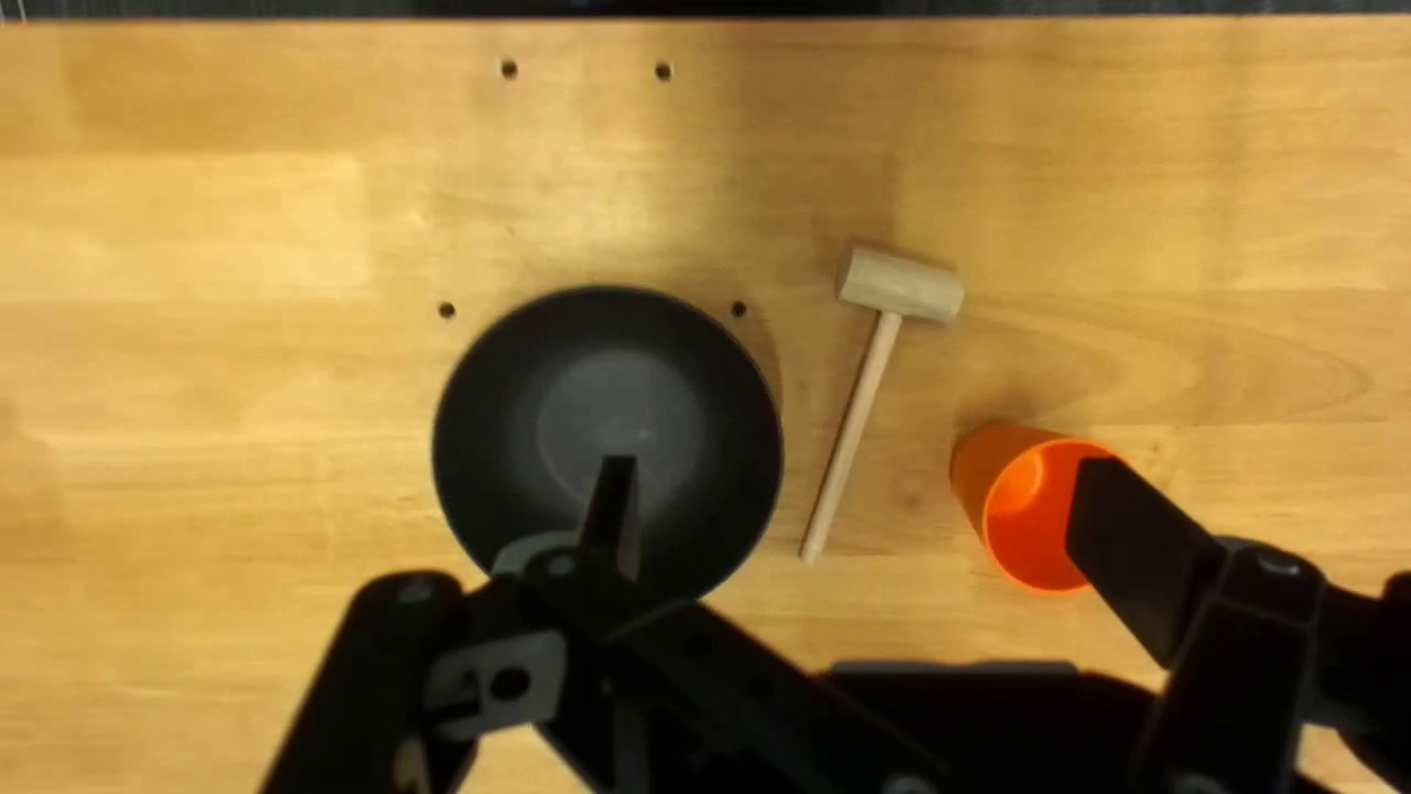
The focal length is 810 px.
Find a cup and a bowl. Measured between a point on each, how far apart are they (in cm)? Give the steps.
Cup: at (1025, 517), depth ≈ 45.0 cm
Bowl: at (617, 398), depth ≈ 45.2 cm
Gap across the image ≈ 23.7 cm
Depth gap = 45.2 - 45.0 = 0.2 cm
Straight-line distance = √(gap across the image² + depth gap²) = √(23.7² + 0.2²) = 23.7 cm
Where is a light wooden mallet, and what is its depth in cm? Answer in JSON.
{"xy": [901, 288], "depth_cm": 41.6}
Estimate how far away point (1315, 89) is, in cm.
44.4
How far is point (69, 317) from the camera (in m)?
0.444
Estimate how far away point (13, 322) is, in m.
0.445
